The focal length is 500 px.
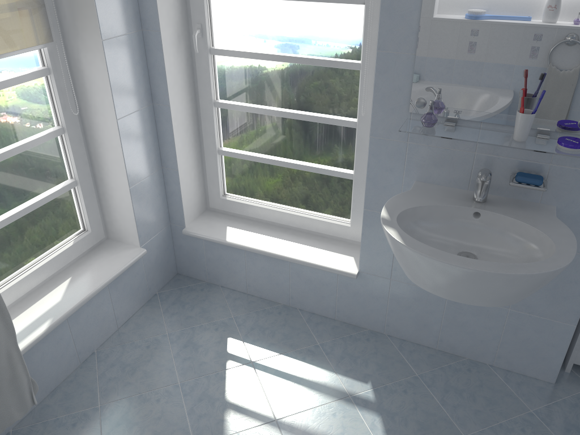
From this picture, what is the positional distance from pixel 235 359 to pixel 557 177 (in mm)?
1538

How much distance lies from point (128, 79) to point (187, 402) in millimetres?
1415

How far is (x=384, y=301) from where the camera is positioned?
7.76 feet

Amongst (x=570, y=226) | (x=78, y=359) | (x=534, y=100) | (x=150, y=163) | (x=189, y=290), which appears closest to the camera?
(x=534, y=100)

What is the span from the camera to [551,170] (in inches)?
70.2

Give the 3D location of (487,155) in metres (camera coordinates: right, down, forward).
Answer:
(0.73, -0.23, 1.85)

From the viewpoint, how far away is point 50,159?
2.16 meters

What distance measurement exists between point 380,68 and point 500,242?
77cm

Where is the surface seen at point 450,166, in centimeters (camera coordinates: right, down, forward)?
(61, -20, 193)

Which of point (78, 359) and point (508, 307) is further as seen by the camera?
point (78, 359)

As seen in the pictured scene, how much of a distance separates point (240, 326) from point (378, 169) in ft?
3.48

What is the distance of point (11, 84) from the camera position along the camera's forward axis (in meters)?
1.91

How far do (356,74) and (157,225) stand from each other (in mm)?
1266

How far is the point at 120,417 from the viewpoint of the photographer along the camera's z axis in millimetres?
2052

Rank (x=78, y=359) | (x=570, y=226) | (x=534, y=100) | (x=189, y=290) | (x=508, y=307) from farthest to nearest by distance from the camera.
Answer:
(x=189, y=290) → (x=78, y=359) → (x=508, y=307) → (x=570, y=226) → (x=534, y=100)

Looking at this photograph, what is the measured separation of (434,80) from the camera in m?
1.80

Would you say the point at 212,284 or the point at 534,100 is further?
the point at 212,284

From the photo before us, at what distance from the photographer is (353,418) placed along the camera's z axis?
2042mm

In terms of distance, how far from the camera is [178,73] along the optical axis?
2.35m

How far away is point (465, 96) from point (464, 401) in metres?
1.25

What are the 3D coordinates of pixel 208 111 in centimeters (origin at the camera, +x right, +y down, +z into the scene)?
(-41, -53, 251)

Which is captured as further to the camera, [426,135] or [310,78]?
[310,78]

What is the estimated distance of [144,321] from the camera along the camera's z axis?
254 centimetres
